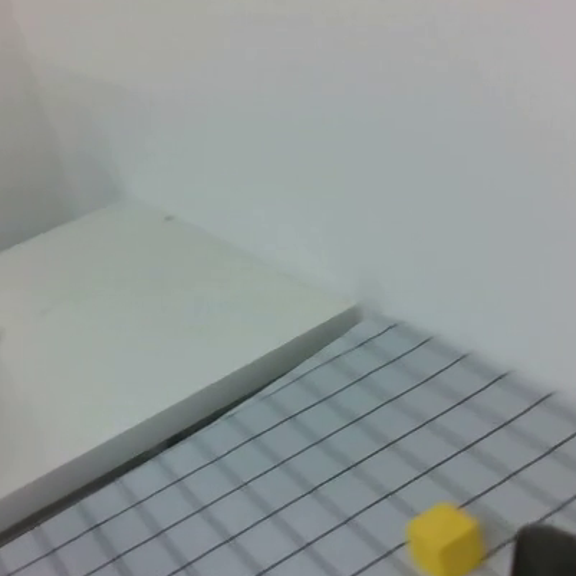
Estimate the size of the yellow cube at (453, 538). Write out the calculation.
Actual size ≈ 5.3 cm
Edge pixels: (414, 561), (479, 524)
Size in the image = √((479 - 414)² + (561 - 524)²) = 75 px
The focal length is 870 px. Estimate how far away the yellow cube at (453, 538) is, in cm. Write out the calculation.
Distance from the camera = focal length · actual size / size in the image = 870 · 5.3 / 75 = 61.5 cm
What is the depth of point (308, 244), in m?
1.02
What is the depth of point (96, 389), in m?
0.96
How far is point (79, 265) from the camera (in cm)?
128.6
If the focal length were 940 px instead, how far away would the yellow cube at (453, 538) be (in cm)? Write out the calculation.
Distance from the camera = focal length · actual size / size in the image = 940 · 5.3 / 75 = 66.4 cm
